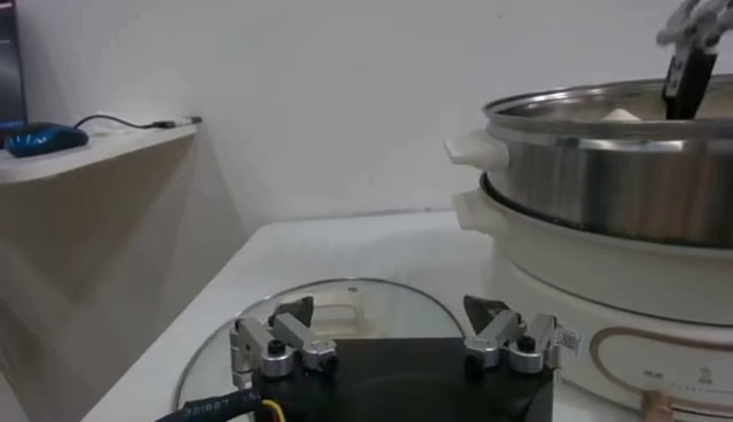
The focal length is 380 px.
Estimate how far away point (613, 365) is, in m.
0.273
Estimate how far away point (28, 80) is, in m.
0.689
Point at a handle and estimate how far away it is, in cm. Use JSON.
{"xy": [474, 149], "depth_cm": 31.3}
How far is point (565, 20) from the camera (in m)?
0.582
